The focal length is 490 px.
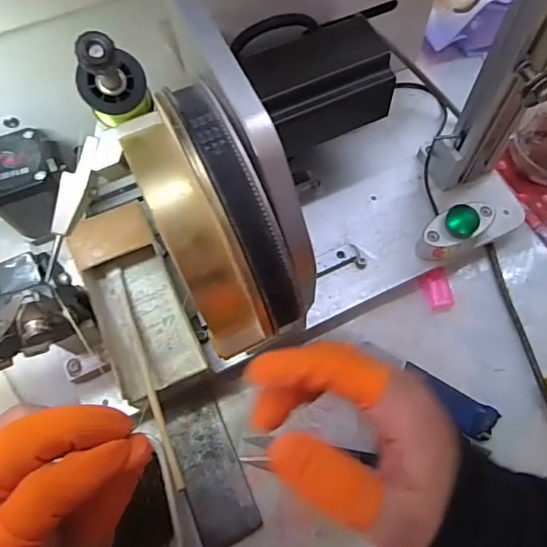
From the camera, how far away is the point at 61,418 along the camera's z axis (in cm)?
18.9

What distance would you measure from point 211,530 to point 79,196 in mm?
223

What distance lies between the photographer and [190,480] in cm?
32.6

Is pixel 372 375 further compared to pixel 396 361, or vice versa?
pixel 396 361

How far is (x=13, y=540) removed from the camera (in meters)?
0.17

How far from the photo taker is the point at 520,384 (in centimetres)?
33.7

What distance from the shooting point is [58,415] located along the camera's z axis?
18.9 cm

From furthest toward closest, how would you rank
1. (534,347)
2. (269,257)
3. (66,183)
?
(534,347) → (66,183) → (269,257)

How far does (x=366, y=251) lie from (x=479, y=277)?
0.09 metres

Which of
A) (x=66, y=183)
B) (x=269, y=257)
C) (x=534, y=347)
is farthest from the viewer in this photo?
(x=534, y=347)

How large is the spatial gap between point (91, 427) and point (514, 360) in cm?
28.6

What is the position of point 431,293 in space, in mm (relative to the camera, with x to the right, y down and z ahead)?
(120, 15, 362)

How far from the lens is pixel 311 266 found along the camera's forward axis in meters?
0.21

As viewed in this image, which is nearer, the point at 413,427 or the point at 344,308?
the point at 413,427

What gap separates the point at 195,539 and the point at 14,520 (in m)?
0.17

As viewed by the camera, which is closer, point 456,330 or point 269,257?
point 269,257

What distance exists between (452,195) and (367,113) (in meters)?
0.10

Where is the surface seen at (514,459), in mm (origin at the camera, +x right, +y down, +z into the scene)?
(164, 126, 321)

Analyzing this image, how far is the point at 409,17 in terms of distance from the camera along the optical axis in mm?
357

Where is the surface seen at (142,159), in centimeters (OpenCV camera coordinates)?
(-5.0, -4.5, 19.4)

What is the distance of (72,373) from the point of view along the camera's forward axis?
329 millimetres

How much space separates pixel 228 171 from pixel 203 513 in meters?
0.24

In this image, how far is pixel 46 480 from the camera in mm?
175
